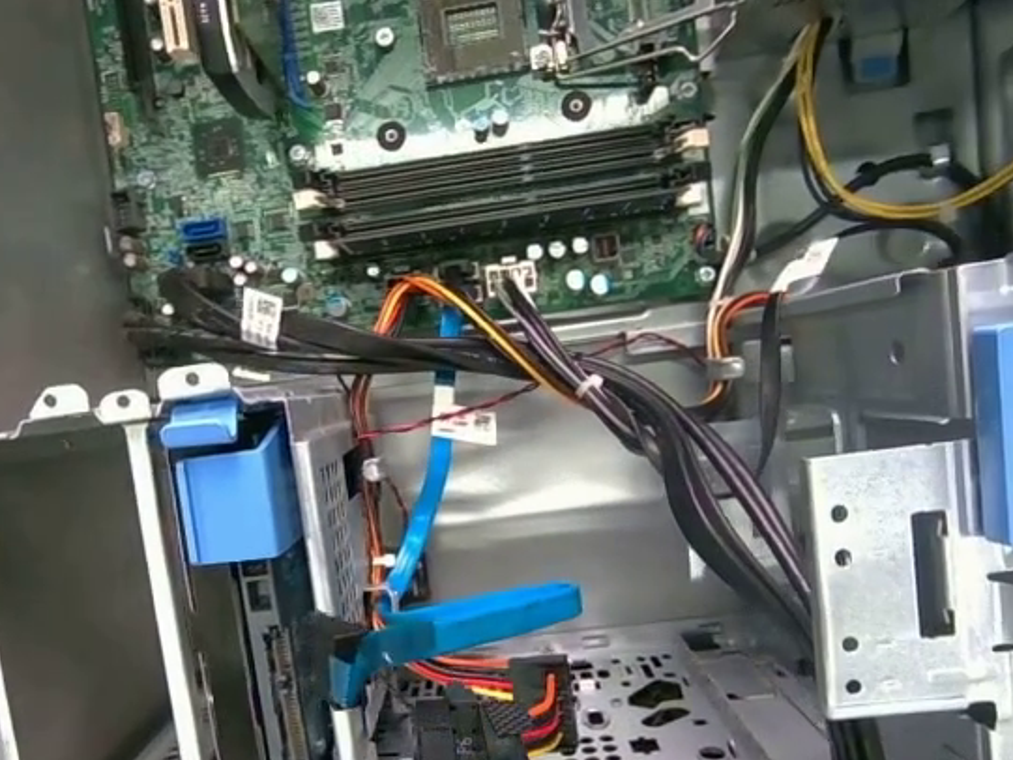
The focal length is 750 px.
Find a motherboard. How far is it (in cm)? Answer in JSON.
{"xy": [321, 146], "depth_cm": 30.5}
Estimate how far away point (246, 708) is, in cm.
18.7
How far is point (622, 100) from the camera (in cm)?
29.3
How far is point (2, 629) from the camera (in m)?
0.210
